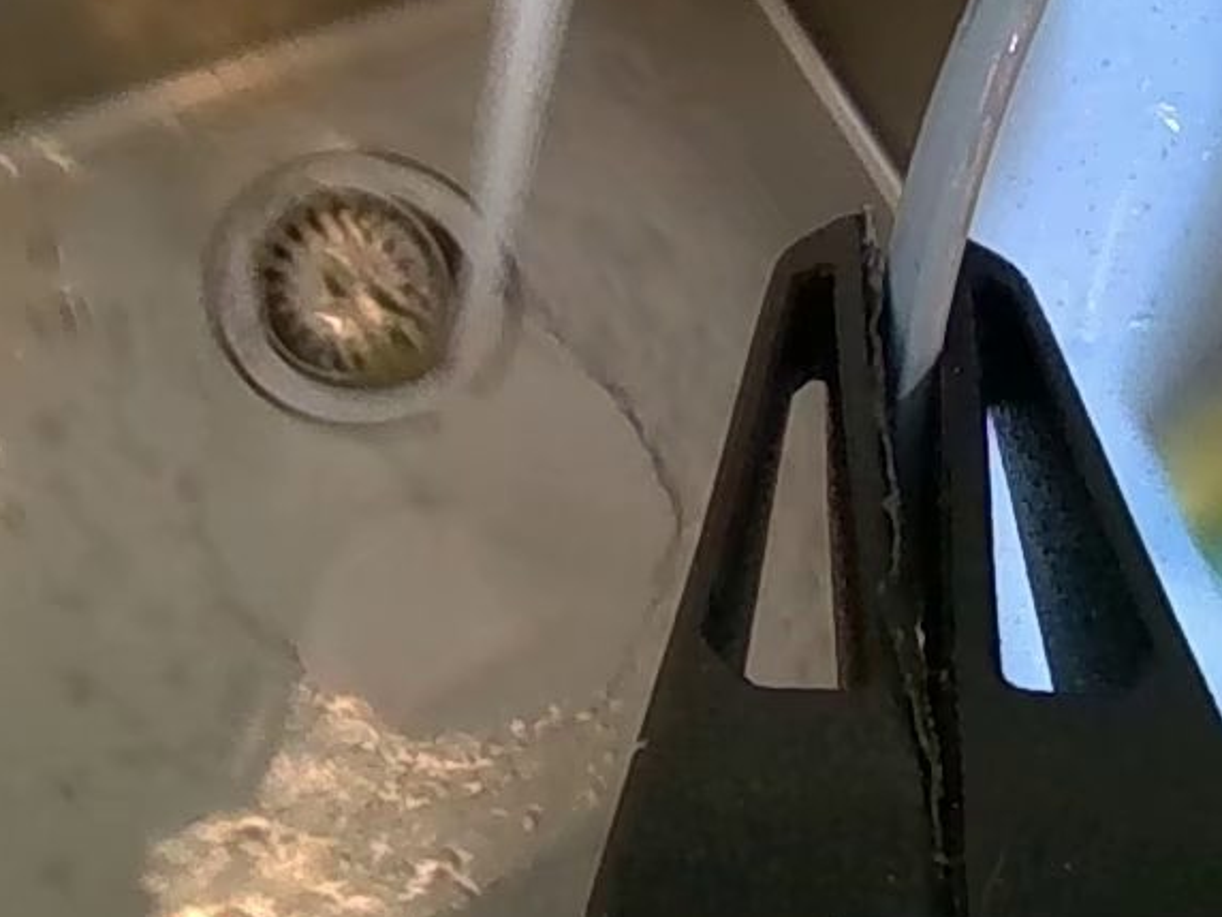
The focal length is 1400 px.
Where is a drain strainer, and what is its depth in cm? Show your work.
Location: (340, 263)
Edge pixels: (315, 157), (381, 418)
Span in the image = √((381 − 315)² + (418 − 157)²) = 269 px
Physical span ≈ 11.5 cm
Distance = focal length × physical span / span in the image = 1400 × 11.5 / 269 = 59.9 cm
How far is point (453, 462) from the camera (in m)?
0.560
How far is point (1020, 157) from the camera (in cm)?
14.7
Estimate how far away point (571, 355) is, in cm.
59.0
